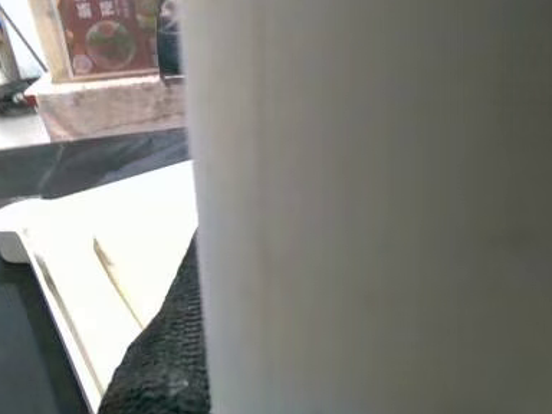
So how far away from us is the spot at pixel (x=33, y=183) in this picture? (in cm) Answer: 69.7 cm
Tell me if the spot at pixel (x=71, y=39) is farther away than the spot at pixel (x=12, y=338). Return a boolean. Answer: true
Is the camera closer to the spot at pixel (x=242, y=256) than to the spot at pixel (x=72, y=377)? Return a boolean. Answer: true
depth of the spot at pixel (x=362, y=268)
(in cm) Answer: 5.2 cm
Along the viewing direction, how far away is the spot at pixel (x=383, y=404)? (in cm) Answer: 5.6 cm
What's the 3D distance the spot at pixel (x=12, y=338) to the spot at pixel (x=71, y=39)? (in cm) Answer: 80.2 cm
